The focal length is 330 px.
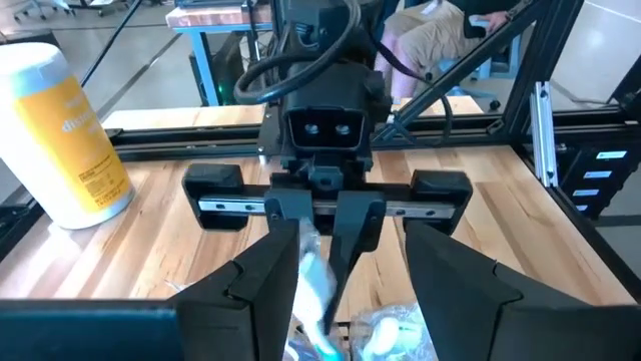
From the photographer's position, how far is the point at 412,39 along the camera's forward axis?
1.659m

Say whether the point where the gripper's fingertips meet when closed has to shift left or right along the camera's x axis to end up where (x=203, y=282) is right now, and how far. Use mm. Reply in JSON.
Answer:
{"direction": "left", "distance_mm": 34}

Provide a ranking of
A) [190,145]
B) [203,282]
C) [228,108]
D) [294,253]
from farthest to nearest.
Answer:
[228,108]
[190,145]
[294,253]
[203,282]

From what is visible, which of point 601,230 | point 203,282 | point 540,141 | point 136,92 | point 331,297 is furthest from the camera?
point 136,92

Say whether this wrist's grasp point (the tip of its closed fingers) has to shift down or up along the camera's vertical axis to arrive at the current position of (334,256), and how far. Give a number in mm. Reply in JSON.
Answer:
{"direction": "down", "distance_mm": 22}

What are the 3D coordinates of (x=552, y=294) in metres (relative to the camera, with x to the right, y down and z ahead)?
(0.043, 0.021, 0.060)

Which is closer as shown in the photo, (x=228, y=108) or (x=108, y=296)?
(x=108, y=296)

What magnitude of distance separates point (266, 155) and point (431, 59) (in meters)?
1.468

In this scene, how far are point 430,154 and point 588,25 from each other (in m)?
3.977

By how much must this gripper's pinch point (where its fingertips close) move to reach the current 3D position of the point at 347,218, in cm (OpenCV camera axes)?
(0.4, 0.1, 8.1)

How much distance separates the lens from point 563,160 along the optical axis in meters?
0.556

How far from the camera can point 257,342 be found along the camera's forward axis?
0.209 feet

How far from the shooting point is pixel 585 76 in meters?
2.458

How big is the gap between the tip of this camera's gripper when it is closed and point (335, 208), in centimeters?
9.3

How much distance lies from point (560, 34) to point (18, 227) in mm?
770

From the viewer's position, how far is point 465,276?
0.068 meters

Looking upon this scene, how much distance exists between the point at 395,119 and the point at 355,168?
33.4 cm

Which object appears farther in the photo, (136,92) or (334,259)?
(136,92)

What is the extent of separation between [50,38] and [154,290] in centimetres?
474.9

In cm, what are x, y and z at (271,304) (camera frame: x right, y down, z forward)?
(-1.1, 2.7, 7.3)

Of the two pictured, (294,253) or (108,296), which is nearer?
(294,253)

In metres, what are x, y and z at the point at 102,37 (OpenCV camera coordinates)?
(-2.531, -1.673, 3.691)

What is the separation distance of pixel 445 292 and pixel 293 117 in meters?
0.130

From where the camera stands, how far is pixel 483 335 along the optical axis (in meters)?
0.063

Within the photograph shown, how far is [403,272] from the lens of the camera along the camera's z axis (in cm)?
37.1

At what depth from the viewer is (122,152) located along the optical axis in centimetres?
55.1

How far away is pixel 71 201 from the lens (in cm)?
41.3
